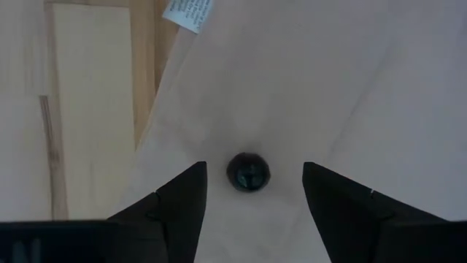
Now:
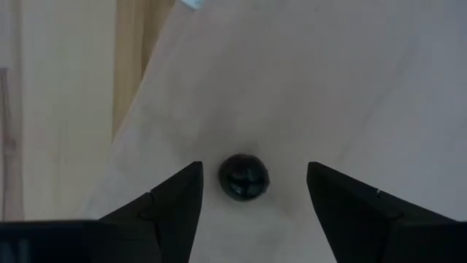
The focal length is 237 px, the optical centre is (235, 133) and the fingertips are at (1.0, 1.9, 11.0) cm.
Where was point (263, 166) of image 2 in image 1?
[264, 162]
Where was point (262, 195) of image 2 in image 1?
[265, 187]
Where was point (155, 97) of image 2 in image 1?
[169, 110]
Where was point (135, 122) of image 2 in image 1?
[153, 131]
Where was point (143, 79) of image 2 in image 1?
[157, 96]
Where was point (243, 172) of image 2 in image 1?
[247, 167]
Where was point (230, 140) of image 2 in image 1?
[234, 141]
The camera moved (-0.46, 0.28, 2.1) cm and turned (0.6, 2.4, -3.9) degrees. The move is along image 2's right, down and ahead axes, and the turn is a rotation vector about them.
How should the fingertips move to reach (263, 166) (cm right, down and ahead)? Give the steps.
Match in image 1: (264, 162)
Lens distortion: small
Corrected for the turn = (264, 162) rotated by (-0.6, -2.4, 3.9) degrees = (252, 166)
Shift in x = 252 − 263 = -11 px
Pixels from centre = 252 − 235 = 17 px
Depth = (focal length × move right − pixels from centre × move ahead) / shift = (237 × (-0.46) − 17 × 2.1) / (-11) = (-109.02 − 35.7) / (-11) = -144.72 / (-11) = 13.2 cm
Right of the camera = (x − centre x) × depth / focal length = (263 − 235) × 13.2 / 237 = 1.6 cm
Down from the camera = (y − centre y) × depth / focal length = (166 − 133) × 13.2 / 237 = 1.8 cm
Offset = (right, down, depth) − fingertips = (1.6, 1.8, 13.2) − (1.0, 1.9, 11.0) = (0.6, -0.1, 2.2) cm
If I closed now, would that point be between the fingertips? no
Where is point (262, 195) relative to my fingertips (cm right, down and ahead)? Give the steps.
Match in image 1: (265, 187)
Lens distortion: small
Corrected for the turn = (265, 187) rotated by (-0.6, -2.4, 3.9) degrees = (251, 191)
Shift in x = 251 − 262 = -11 px
Pixels from centre = 251 − 235 = 16 px
Depth = (focal length × move right − pixels from centre × move ahead) / shift = (237 × (-0.46) − 16 × 2.1) / (-11) = (-109.02 − 33.6) / (-11) = -142.62 / (-11) = 13.0 cm
Right of the camera = (x − centre x) × depth / focal length = (262 − 235) × 13.0 / 237 = 1.5 cm
Down from the camera = (y − centre y) × depth / focal length = (195 − 133) × 13.0 / 237 = 3.4 cm
Offset = (right, down, depth) − fingertips = (1.5, 3.4, 13.0) − (1.0, 1.9, 11.0) = (0.5, 1.5, 2.0) cm
If I closed now, would that point be between the fingertips? no
